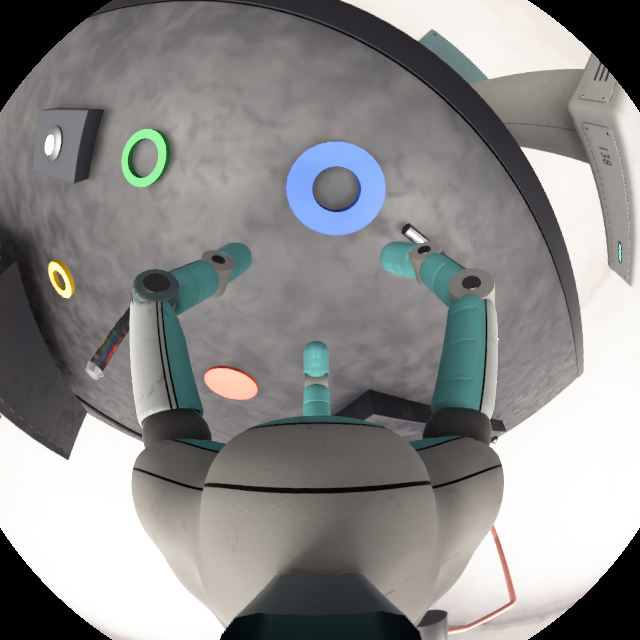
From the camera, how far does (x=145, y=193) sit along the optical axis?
0.566 feet

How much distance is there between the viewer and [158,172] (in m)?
0.155

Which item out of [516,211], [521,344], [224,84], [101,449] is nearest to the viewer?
[224,84]

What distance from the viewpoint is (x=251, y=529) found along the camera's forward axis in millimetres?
19

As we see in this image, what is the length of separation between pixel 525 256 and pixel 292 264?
32.6 cm

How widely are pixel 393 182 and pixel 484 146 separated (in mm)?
120

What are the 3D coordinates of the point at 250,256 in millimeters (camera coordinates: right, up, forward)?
(-45, 41, 140)

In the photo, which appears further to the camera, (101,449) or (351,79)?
(101,449)

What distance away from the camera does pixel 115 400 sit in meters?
0.486

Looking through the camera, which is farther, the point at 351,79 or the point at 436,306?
the point at 436,306

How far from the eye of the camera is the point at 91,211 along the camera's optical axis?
0.167 m

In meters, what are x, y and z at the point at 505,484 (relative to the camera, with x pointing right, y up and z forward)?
(1.954, -1.733, 1.403)

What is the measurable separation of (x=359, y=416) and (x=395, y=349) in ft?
0.490

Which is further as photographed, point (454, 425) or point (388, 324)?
point (388, 324)

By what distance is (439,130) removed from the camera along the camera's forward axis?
14.6 centimetres

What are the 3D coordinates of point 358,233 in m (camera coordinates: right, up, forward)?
(0.039, 0.088, 0.222)

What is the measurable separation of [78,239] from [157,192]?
17.9 cm

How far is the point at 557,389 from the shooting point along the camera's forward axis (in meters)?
0.587

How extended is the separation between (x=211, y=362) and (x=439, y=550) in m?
0.384

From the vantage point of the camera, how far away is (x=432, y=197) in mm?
193

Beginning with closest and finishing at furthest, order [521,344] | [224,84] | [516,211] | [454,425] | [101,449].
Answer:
1. [454,425]
2. [224,84]
3. [516,211]
4. [521,344]
5. [101,449]

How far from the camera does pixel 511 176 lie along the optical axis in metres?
0.159

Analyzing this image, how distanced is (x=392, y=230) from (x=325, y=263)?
0.264 feet
